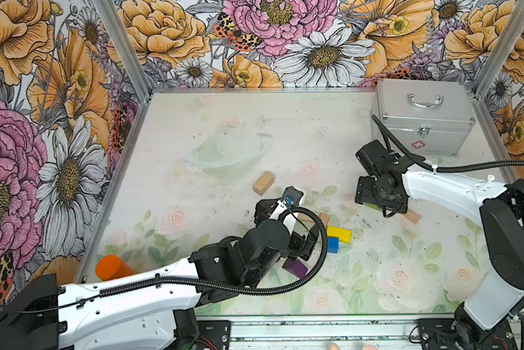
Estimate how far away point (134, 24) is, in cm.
106.6
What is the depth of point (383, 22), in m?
1.08
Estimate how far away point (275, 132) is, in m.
1.12
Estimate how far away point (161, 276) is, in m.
0.52
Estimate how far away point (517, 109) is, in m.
1.08
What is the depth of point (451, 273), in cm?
84.3
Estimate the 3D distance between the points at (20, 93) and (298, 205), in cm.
60.5
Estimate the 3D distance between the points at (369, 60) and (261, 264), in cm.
80.5
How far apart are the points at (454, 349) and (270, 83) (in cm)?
91.5
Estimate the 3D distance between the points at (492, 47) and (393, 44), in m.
0.33
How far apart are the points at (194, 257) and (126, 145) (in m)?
0.72
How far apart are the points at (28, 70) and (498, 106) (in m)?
1.31
